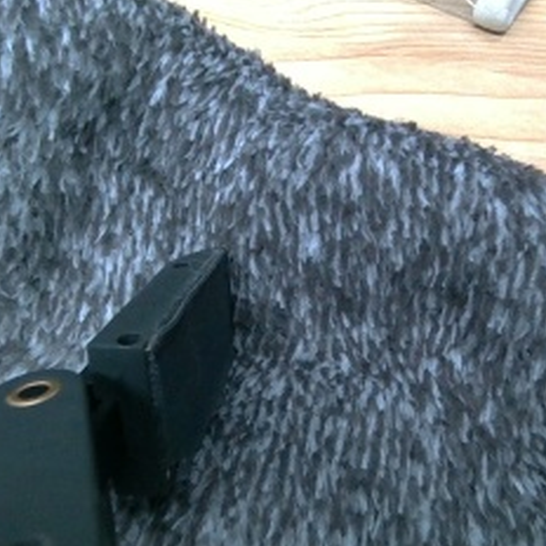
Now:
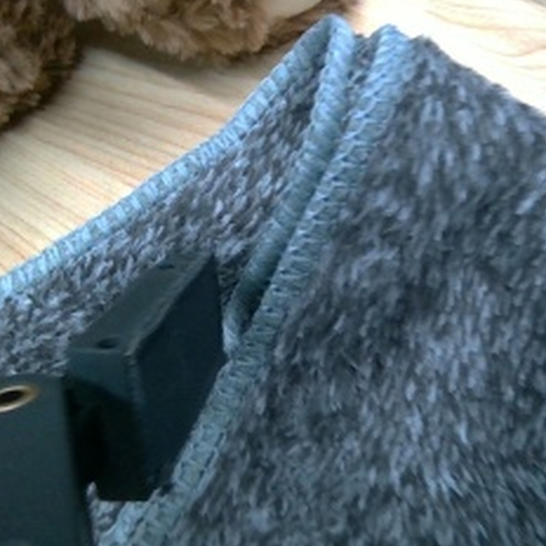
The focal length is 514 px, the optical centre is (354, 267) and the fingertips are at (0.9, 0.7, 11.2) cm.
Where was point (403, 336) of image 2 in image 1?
[62, 255]
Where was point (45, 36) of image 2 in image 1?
out of view
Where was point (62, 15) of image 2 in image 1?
out of view
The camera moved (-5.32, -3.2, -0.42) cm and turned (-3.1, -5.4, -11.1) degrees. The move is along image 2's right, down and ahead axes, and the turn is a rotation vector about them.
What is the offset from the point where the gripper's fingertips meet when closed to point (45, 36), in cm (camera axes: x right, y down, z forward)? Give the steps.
Match in image 1: out of view, so can't triangulate
Depth ≈ 15.5 cm
Right of the camera ≈ -9.4 cm
Down from the camera ≈ -7.1 cm
Offset = (right, down, depth) - fingertips = (-9.4, -7.1, 15.5) - (0.9, 0.7, 11.2) = (-10.3, -7.8, 4.3) cm
If I closed now, would that point be between the fingertips? no
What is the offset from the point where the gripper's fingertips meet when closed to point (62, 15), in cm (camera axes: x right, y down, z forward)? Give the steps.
Match in image 1: out of view, so can't triangulate
Depth ≈ 15.8 cm
Right of the camera ≈ -9.1 cm
Down from the camera ≈ -7.9 cm
Offset = (right, down, depth) - fingertips = (-9.1, -7.9, 15.8) - (0.9, 0.7, 11.2) = (-10.0, -8.6, 4.6) cm
If I closed now, would that point be between the fingertips? no
